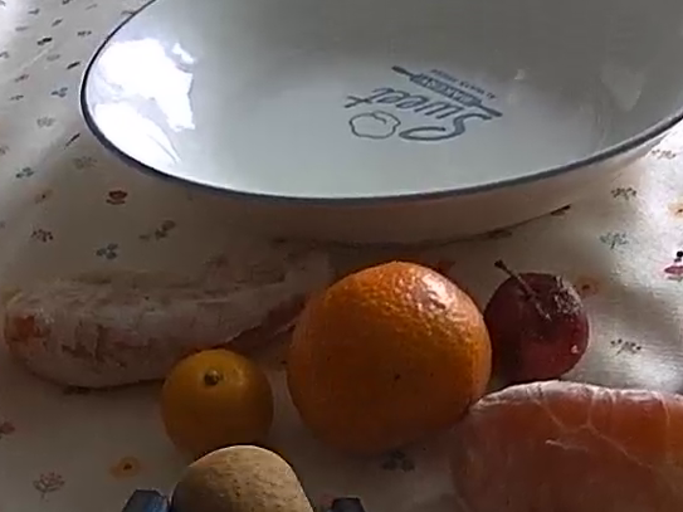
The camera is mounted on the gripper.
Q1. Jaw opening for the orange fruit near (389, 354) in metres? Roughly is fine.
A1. Around 0.04 meters across.

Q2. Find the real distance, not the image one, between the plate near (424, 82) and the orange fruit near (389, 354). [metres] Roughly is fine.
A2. Roughly 0.16 meters.

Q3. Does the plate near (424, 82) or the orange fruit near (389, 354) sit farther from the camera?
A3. The plate, I'd say.

